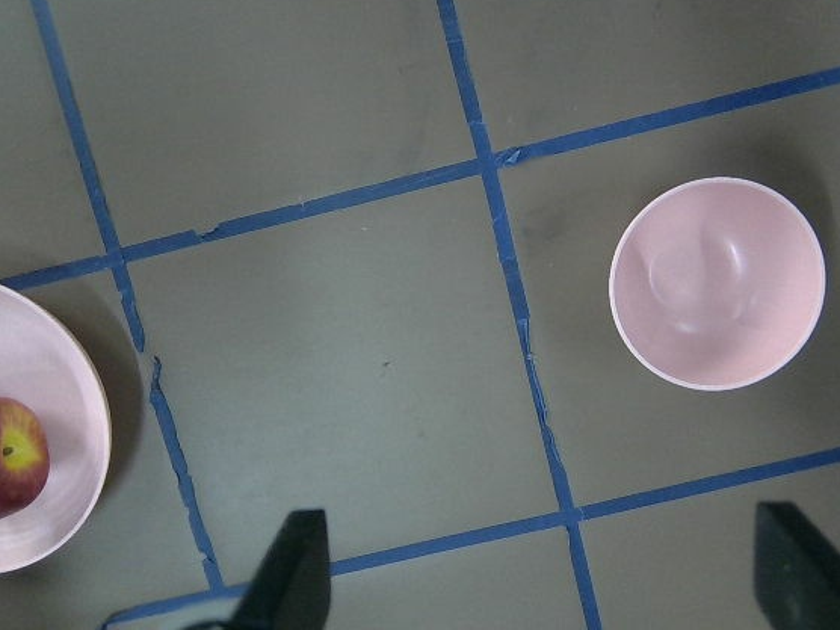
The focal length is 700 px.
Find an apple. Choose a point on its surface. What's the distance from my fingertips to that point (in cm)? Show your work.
Where the fingertips would meet: pixel (537, 522), depth ≈ 16.0 cm
Apple: pixel (23, 447), depth ≈ 42.2 cm
Forward = object depth − fingertip depth = 42.2 − 16.0 = 26.2 cm
Right of the fingertips ≈ -29.1 cm
Down from the fingertips ≈ 5.0 cm
Distance = √(forward² + right² + down²) = √(26.2² + (-29.1)² + 5.0²) = 39.5 cm
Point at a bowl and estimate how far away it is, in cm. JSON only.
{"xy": [718, 263], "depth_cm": 43.3}
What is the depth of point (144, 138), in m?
0.432
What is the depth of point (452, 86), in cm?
42.5
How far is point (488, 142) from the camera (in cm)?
43.0
